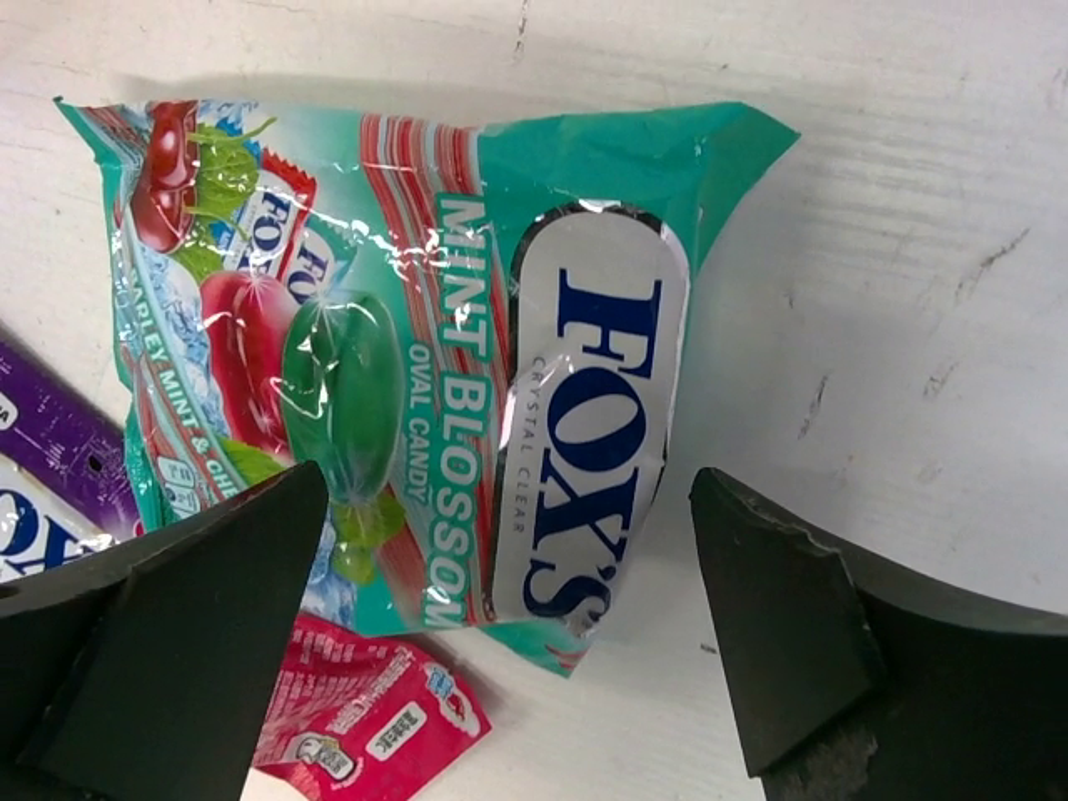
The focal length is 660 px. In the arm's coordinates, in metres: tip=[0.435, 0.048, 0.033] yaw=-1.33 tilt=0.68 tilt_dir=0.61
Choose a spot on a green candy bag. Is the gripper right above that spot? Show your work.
Green candy bag: at (418, 384)
Going straight down, the gripper lands at: (506, 483)
Error right in the image: about -0.016 m
Error up in the image: about 0.024 m
Image right, in the arm's axes = (cos(yaw), sin(yaw)) = (cos(-1.33), sin(-1.33)) = (0.238, -0.971)
Image up, in the arm's axes = (-sin(yaw), cos(yaw)) = (0.971, 0.238)
Move = error right * image right + error up * image up = -0.016 * (0.238, -0.971) + 0.024 * (0.971, 0.238) = (0.019, 0.021) m
New position = tip + move = (0.435, 0.048) + (0.019, 0.021) = (0.454, 0.069) m
Distance to move = sqrt(0.019^2 + 0.021^2) = 0.028 m
Lined up (within 0.02 m)? 0.028 >= 0.02, so no
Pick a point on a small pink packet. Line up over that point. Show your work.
Small pink packet: at (359, 710)
Going straight down, the gripper lands at: (506, 483)
Error right in the image: about -0.057 m
Error up in the image: about -0.090 m
Image right, in the arm's axes = (cos(yaw), sin(yaw)) = (cos(-1.33), sin(-1.33)) = (0.238, -0.971)
Image up, in the arm's axes = (-sin(yaw), cos(yaw)) = (0.971, 0.238)
Move = error right * image right + error up * image up = -0.057 * (0.238, -0.971) + (-0.090) * (0.971, 0.238) = (-0.101, 0.034) m
New position = tip + move = (0.435, 0.048) + (-0.101, 0.034) = (0.334, 0.082) m
Distance to move = sqrt((-0.101)^2 + 0.034^2) = 0.107 m
Already lined up (within 0.02 m)? 0.107 >= 0.02, so no
